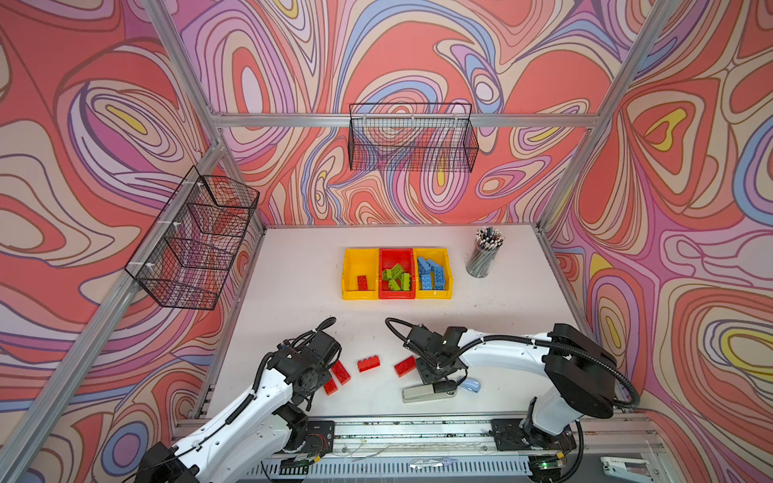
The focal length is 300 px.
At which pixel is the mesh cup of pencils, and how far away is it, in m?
(488, 239), 0.953 m
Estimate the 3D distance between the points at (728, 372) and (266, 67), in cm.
129.8
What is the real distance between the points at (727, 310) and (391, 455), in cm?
77.6
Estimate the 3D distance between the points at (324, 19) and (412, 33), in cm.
23.3
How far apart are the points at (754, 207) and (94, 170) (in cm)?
124.0
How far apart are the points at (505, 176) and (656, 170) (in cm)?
45.5
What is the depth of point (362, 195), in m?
1.178
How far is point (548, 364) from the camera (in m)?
0.455
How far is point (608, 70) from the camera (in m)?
0.851
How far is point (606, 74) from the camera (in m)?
0.855
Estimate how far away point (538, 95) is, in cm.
90.0
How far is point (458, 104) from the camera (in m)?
0.934
